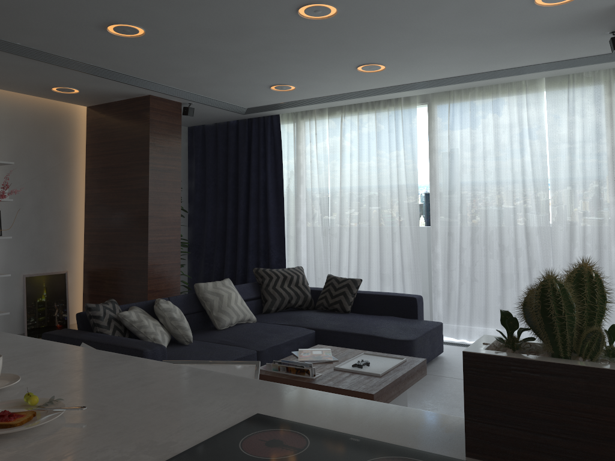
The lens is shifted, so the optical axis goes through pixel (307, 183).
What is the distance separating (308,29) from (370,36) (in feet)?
1.57

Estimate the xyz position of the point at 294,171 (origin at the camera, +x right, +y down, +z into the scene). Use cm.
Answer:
(-16, -14, 651)

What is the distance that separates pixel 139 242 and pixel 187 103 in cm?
162

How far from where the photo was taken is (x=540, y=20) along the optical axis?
3552 millimetres

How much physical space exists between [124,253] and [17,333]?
1308mm

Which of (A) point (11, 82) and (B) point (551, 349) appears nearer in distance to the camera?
(B) point (551, 349)

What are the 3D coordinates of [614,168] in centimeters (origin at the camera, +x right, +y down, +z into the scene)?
(272, -13, 470)

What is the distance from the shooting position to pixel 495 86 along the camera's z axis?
529 centimetres

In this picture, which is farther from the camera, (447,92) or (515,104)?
(447,92)

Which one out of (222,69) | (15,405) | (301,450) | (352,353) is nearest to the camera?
(301,450)

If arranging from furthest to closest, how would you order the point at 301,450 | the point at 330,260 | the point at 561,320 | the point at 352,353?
the point at 330,260 > the point at 352,353 > the point at 301,450 > the point at 561,320

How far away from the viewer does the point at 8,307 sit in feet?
17.5

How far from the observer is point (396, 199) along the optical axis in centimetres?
586

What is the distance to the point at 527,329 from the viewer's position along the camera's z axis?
1079mm

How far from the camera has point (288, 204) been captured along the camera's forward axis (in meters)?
6.56

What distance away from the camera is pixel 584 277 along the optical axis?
41.0 inches

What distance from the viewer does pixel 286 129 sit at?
6.70 m

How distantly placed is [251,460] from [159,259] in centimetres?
473

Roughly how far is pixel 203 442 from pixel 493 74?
4.50 meters

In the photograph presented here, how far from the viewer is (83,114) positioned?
6.17 m

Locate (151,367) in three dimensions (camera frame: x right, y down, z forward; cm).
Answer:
(-50, 59, 171)

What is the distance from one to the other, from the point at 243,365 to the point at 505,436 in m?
1.15

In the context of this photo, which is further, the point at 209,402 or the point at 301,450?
the point at 209,402
